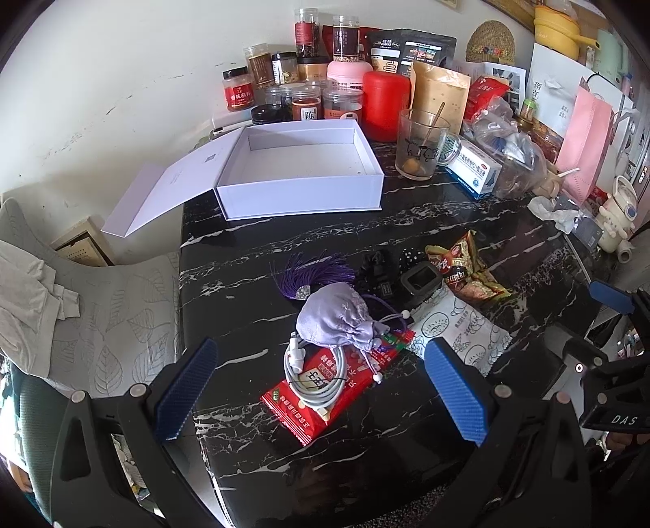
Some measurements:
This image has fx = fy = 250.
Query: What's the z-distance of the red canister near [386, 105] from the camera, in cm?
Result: 42.8 cm
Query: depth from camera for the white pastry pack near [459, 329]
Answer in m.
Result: 0.193 m
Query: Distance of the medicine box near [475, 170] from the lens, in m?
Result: 0.354 m
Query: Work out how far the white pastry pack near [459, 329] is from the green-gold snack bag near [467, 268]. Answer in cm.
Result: 6.7 cm
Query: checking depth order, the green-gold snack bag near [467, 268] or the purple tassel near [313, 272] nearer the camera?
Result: The green-gold snack bag
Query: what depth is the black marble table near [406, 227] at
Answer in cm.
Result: 33.1 cm
